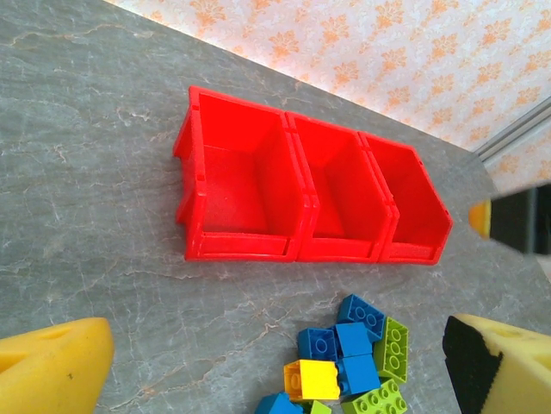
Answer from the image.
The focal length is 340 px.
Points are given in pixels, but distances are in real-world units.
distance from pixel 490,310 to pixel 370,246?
Pixel 490,310 and pixel 370,246 are 28.3 cm apart.

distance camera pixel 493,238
From where the picture was taken, pixel 493,238 is about 30.1 cm away.

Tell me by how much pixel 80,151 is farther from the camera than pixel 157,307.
The difference in camera distance, pixel 80,151 minus pixel 157,307, is 4.6 cm.

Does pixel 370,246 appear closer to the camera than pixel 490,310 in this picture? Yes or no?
Yes.

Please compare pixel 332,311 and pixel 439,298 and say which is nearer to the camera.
Depth-wise, of pixel 332,311 and pixel 439,298, the nearer is pixel 332,311.

